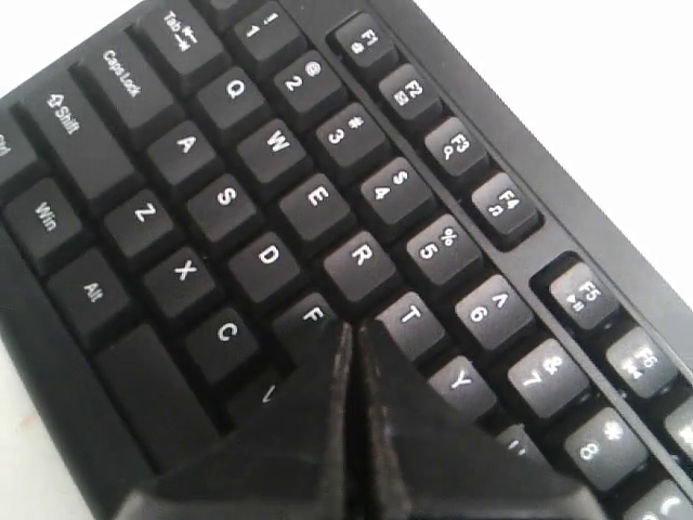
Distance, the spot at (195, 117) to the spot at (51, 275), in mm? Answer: 56 millimetres
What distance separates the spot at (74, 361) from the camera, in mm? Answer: 136 millimetres
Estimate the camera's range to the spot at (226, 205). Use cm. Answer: 13.7 centimetres
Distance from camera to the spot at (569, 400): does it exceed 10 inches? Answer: no
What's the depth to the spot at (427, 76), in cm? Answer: 14.4 centimetres
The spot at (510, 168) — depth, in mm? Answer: 138 millimetres
